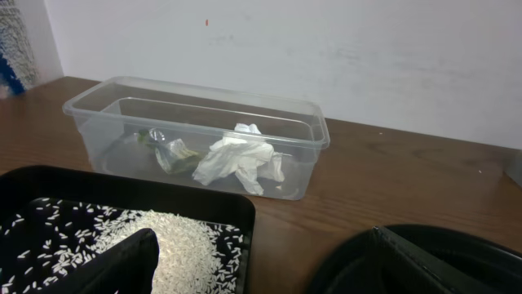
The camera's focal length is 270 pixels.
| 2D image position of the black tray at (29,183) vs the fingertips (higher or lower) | higher |
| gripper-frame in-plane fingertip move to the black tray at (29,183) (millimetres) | 265 to the left, 96 down |
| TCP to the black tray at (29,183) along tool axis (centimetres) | 17.9 |
